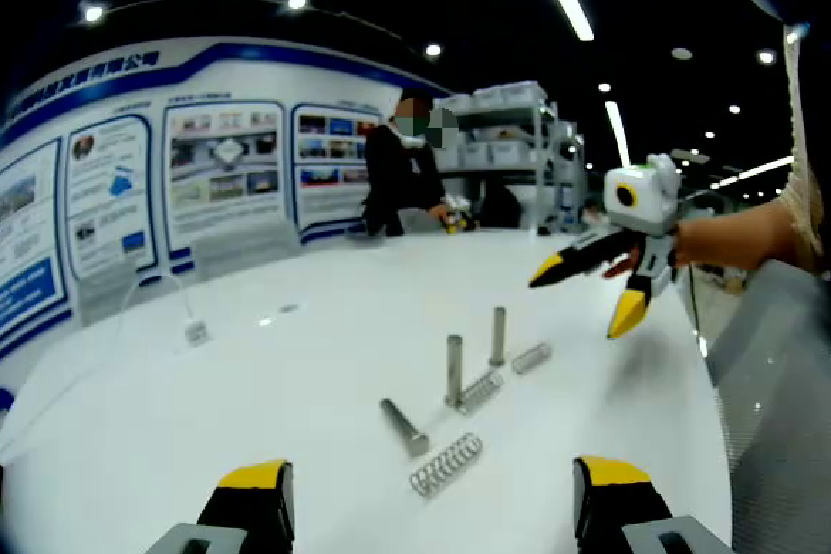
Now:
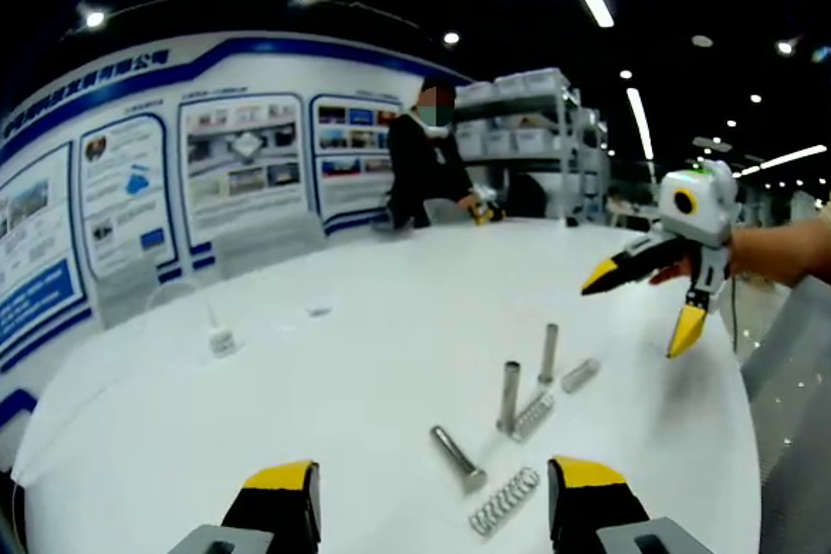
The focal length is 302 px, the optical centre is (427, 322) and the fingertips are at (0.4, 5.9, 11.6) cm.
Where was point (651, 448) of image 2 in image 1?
[601, 421]
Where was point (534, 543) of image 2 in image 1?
[479, 506]
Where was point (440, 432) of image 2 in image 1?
[389, 404]
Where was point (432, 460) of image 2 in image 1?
[382, 431]
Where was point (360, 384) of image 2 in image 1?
[321, 369]
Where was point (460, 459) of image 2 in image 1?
[407, 427]
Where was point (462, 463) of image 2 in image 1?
[407, 431]
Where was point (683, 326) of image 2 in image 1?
[623, 307]
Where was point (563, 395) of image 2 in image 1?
[513, 375]
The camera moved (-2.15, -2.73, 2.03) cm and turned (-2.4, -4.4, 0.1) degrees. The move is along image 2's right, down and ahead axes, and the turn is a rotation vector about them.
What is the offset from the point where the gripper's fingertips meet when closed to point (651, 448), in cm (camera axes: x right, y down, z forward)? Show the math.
Same point in image 1: (601, 421)
Lens distortion: too large to triangulate
Depth by eye ≈ 17.3 cm
Right of the camera ≈ 17.5 cm
Down from the camera ≈ 9.9 cm
Offset = (right, down, depth) - fingertips = (17.5, 9.9, 17.3) - (0.4, 5.9, 11.6) = (17.1, 4.0, 5.7) cm
Would closing now pinch that exact spot? no
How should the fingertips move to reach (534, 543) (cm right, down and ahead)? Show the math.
Same point in image 1: (479, 506)
Lens distortion: too large to triangulate
Depth by eye ≈ 13.1 cm
Right of the camera ≈ 6.1 cm
Down from the camera ≈ 12.7 cm
Offset = (right, down, depth) - fingertips = (6.1, 12.7, 13.1) - (0.4, 5.9, 11.6) = (5.7, 6.8, 1.5) cm
Would closing now pinch that exact spot? no
